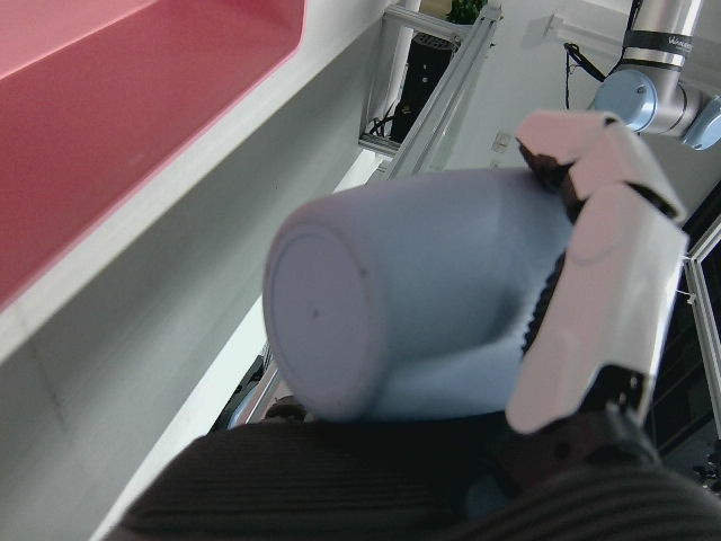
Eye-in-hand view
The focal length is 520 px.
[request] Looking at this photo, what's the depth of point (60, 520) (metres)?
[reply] It's roughly 0.496m from the lens.
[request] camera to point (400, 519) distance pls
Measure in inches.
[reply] It's about 2.7in away.
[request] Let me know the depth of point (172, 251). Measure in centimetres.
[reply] Approximately 52.3cm.
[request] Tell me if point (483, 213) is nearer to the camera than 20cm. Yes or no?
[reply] yes
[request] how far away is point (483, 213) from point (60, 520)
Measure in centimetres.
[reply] Straight line: 55.8cm.
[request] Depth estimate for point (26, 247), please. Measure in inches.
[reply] 8.6in.
